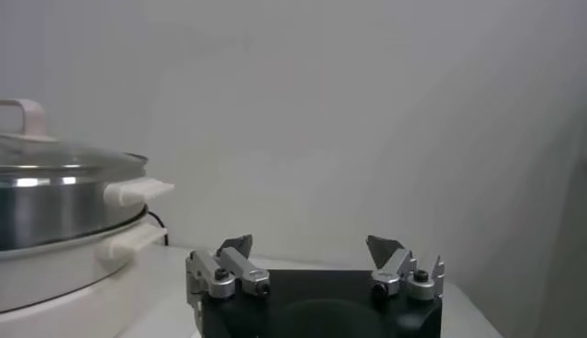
The surface at column 67, row 312 sits 29.9 cm from the camera.
The front-to-back separation from the surface at column 94, row 256 back to the surface at column 328, row 77 is 28.8 cm.
Measured from the camera, the surface at column 360, row 96 is 59.9 cm away.
The picture puts the surface at column 149, row 182 at a depth of 37.1 cm.
